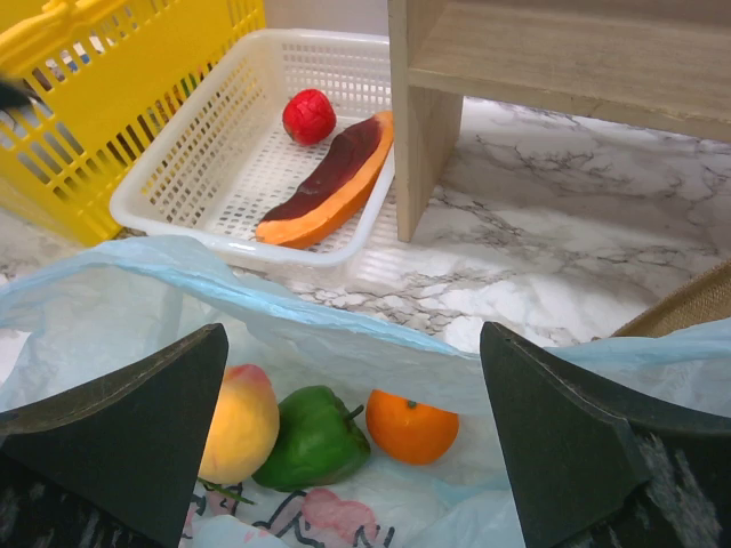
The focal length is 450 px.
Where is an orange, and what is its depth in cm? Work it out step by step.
Location: (412, 426)
Edges: (365, 418), (452, 445)
Size in the image = √((452 - 365)² + (445 - 418)²) = 91 px
True size ≈ 7.2 cm
Depth = focal length × true size / size in the image = 450 × 7.2 / 91 = 35.6 cm
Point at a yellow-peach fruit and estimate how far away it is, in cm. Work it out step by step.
Location: (240, 422)
Edges: (229, 484), (260, 368)
Size in the image = √((260 - 229)² + (484 - 368)²) = 120 px
True size ≈ 8.2 cm
Depth = focal length × true size / size in the image = 450 × 8.2 / 120 = 30.7 cm
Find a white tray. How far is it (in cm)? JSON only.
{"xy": [217, 160], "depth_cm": 56.0}
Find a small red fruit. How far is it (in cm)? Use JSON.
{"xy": [310, 115], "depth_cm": 57.0}
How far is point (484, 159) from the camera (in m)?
0.577
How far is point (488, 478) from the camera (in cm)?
36.6
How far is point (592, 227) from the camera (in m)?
0.502
